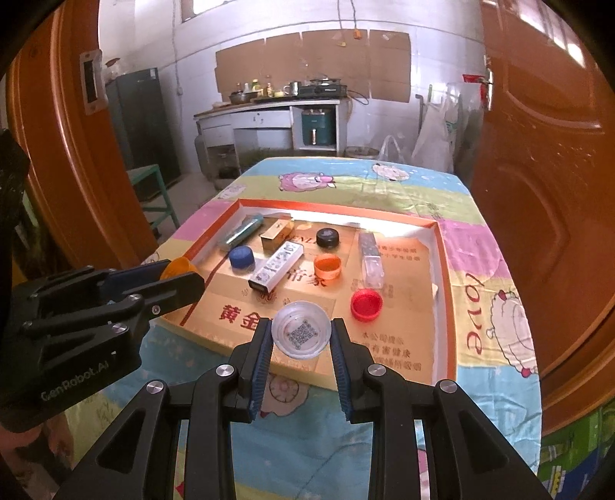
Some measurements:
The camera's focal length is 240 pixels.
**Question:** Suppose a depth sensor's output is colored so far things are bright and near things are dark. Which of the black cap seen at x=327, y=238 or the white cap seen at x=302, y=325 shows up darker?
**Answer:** the white cap

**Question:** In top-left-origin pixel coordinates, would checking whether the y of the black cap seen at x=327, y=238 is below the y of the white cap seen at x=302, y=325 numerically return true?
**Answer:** yes

